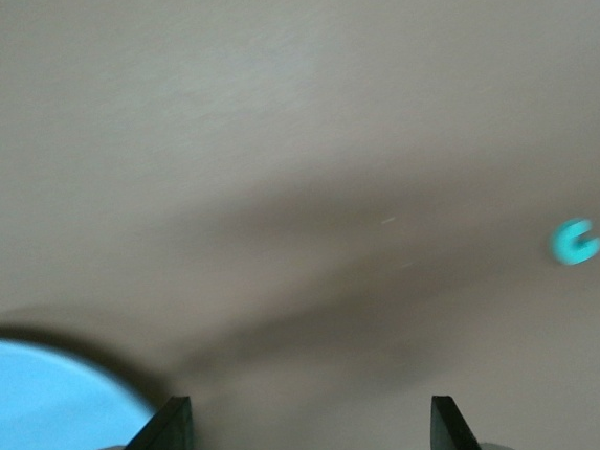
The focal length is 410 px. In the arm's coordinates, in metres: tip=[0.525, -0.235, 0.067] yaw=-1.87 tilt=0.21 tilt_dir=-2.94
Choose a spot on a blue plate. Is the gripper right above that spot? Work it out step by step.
Blue plate: pixel (52, 415)
Spot straight below the gripper: (307, 323)
Error right in the image ≈ -0.146 m
Error up in the image ≈ -0.043 m
Image right, in the arm's axes = (cos(yaw), sin(yaw)) = (cos(-1.87), sin(-1.87)) = (-0.295, -0.956)
Image up, in the arm's axes = (-sin(yaw), cos(yaw)) = (0.956, -0.295)
Move = error right × image right + error up × image up = -0.146 × (-0.295, -0.956) + (-0.043) × (0.956, -0.295) = (0.002, 0.152) m
New position = tip + move = (0.525, -0.235) + (0.002, 0.152) = (0.527, -0.083) m
Distance to move = √(0.002² + 0.152²) = 0.152 m
Lined up (within 0.02 m)? 0.152 ≥ 0.02, so no
